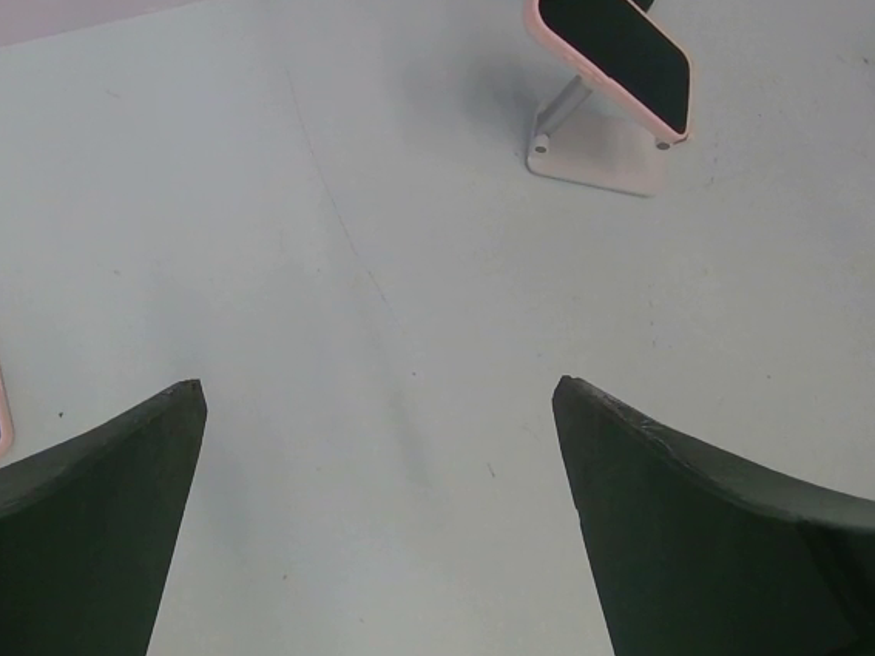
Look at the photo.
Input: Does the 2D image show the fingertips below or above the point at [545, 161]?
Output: below
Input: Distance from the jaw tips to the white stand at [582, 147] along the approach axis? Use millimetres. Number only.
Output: 341
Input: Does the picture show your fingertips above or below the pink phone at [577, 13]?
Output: below
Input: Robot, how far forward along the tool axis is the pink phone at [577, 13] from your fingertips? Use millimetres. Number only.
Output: 297
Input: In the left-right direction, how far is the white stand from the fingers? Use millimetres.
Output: right: 164
